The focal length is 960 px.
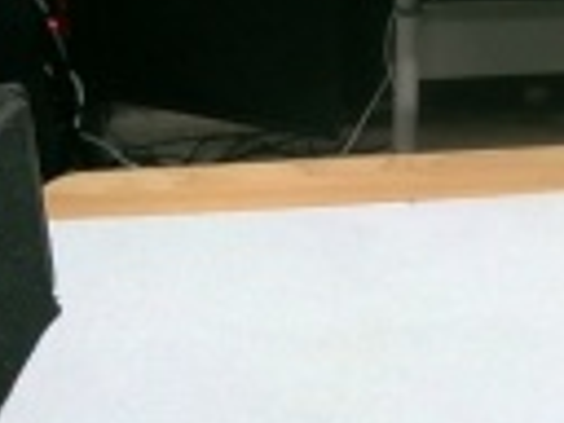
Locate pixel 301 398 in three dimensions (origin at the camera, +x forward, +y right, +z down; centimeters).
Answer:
(34.6, 0.8, 6.7)

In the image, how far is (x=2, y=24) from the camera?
154.3 centimetres

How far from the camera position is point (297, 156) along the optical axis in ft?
7.227

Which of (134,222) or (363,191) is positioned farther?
(363,191)

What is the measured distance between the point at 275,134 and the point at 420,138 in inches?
13.66

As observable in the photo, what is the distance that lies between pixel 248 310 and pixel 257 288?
0.018 meters

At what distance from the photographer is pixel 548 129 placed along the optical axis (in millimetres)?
2298

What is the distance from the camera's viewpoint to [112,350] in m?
0.377

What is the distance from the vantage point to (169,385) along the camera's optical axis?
357 mm

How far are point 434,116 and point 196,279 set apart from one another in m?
2.016

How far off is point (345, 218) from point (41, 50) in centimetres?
125.5

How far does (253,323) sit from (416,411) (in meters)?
0.083

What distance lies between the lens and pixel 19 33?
5.103 feet

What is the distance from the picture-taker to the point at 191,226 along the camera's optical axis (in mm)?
469

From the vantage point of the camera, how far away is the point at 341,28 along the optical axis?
2095 millimetres

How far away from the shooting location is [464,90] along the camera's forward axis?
99.51 inches

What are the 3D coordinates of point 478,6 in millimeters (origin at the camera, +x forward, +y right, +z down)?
(1919, 406, -421)

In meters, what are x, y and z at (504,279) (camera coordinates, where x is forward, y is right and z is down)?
(0.411, 0.098, 0.030)

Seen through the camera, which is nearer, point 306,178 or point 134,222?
point 134,222

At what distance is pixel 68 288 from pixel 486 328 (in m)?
0.179
